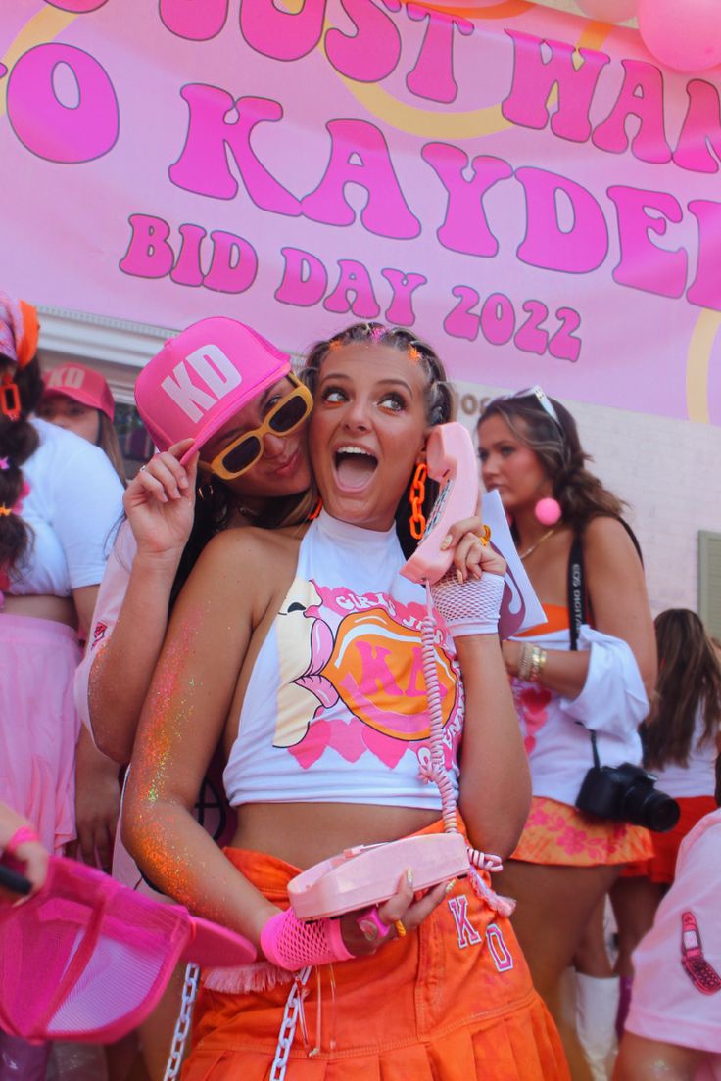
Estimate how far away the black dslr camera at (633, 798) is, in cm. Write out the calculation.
Edge pixels: (578, 794), (680, 811)
Real span ≈ 24.3 cm
Span in the image = √((680 − 578)² + (811 − 794)²) = 103 px
Focal length ≈ 1050 px
Distance = focal length × real span / span in the image = 1050 × 24.3 / 103 = 247.7 cm
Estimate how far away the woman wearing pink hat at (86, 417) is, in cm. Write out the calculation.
Edge pixels: (46, 372), (125, 483)
Real span ≈ 41.1 cm
Span in the image = √((125 − 46)² + (483 − 372)²) = 136 px
Distance = focal length × real span / span in the image = 1050 × 41.1 / 136 = 317.3 cm
